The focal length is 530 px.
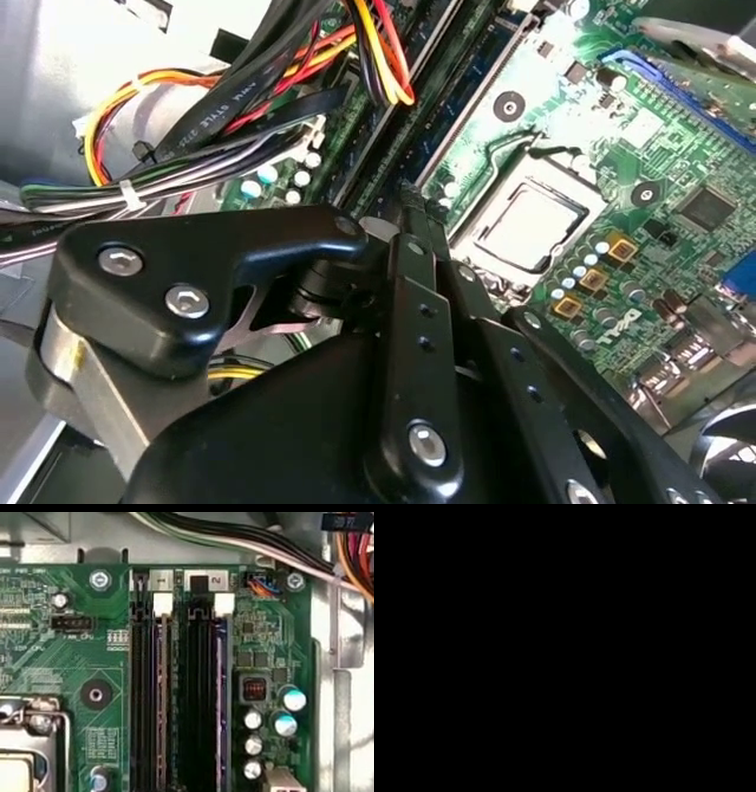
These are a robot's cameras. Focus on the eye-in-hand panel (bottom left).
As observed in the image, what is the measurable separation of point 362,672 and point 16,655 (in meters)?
0.13

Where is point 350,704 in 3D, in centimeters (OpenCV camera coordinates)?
(6.2, 2.0, 21.3)

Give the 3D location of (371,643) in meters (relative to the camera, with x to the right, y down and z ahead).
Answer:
(0.071, -0.004, 0.213)

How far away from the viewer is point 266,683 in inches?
7.79

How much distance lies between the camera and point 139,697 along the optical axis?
0.648 feet

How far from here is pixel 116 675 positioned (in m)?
0.20

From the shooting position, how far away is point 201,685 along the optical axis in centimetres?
19.3

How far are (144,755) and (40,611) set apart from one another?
0.07 m

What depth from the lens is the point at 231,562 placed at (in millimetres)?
200

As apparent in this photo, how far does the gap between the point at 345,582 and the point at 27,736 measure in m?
0.13

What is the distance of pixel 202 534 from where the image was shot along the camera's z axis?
0.20 m

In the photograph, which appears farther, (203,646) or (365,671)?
(365,671)

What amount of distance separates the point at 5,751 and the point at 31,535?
0.265ft

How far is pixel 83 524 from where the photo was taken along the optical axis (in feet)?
0.67

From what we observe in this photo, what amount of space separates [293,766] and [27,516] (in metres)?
0.13

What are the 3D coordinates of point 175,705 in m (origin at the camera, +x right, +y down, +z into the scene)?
(-0.004, 0.019, 0.196)

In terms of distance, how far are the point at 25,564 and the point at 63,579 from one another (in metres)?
0.02

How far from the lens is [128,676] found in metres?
0.20

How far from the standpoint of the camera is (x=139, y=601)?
0.19 m
